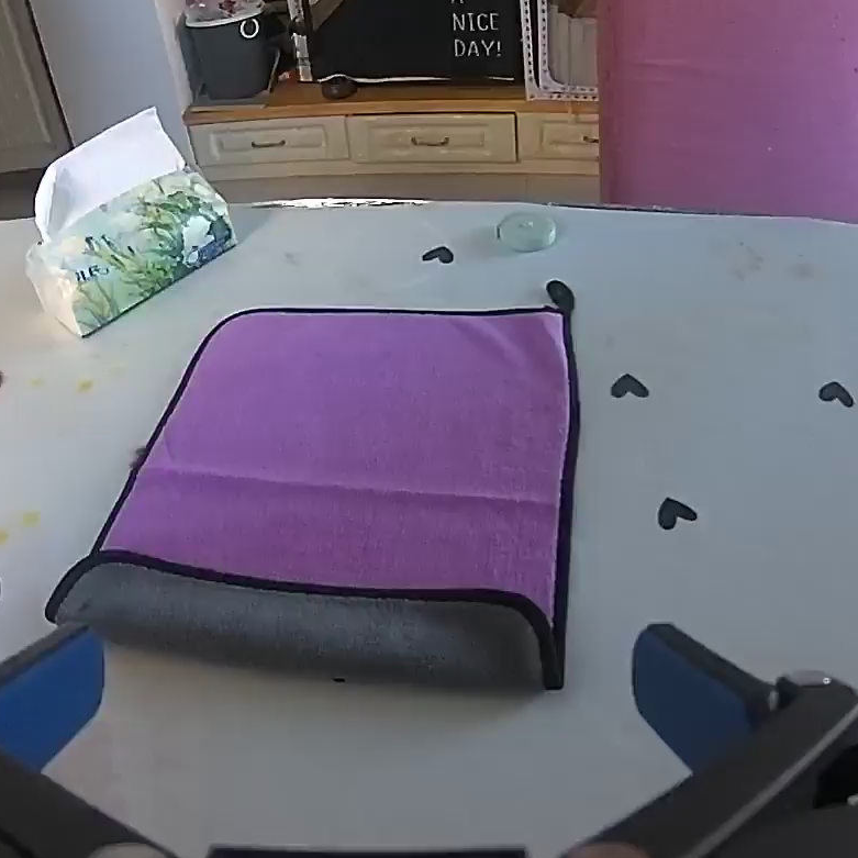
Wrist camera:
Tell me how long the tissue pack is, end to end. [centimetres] 18.4
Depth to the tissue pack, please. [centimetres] 67.1
